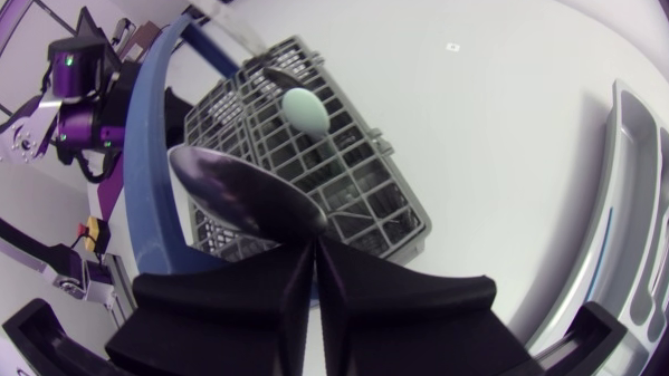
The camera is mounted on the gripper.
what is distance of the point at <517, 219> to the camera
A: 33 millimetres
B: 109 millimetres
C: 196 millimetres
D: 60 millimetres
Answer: C
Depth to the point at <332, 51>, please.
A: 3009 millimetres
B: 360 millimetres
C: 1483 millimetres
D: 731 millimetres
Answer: B
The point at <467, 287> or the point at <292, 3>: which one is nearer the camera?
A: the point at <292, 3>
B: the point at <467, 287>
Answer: B
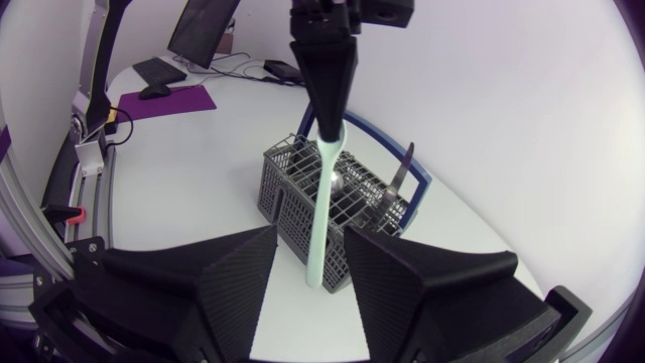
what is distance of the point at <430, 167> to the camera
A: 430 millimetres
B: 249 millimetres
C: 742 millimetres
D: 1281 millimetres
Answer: C
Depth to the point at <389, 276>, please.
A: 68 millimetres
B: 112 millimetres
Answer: A
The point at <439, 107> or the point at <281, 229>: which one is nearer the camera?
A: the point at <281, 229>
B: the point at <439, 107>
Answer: A
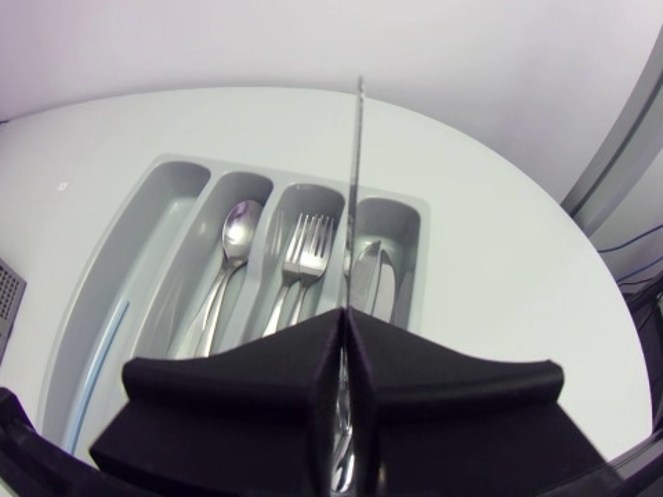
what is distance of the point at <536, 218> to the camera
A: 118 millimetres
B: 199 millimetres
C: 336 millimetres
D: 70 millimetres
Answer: C
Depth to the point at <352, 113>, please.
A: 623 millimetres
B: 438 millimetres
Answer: B
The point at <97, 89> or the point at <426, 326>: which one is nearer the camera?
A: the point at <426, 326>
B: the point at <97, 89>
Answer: A
